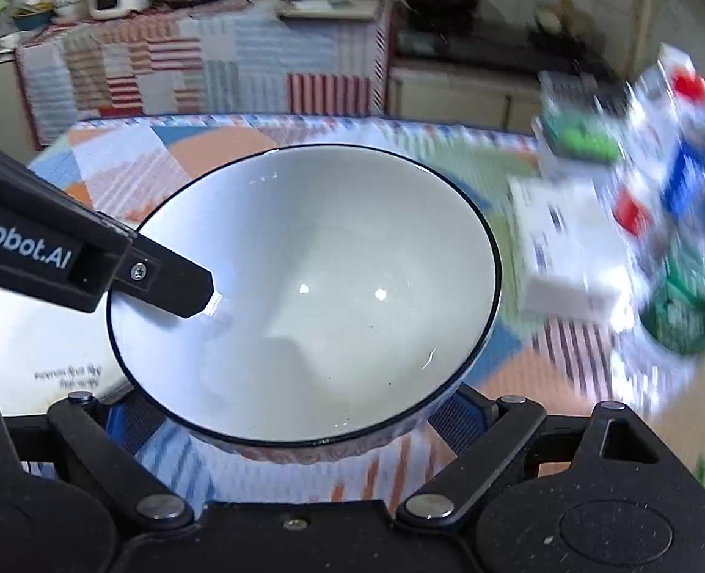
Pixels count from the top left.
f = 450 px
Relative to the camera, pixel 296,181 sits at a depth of 5.9 inches.
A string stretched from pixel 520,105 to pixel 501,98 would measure 2.5 inches.
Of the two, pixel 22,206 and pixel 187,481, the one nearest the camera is pixel 22,206.
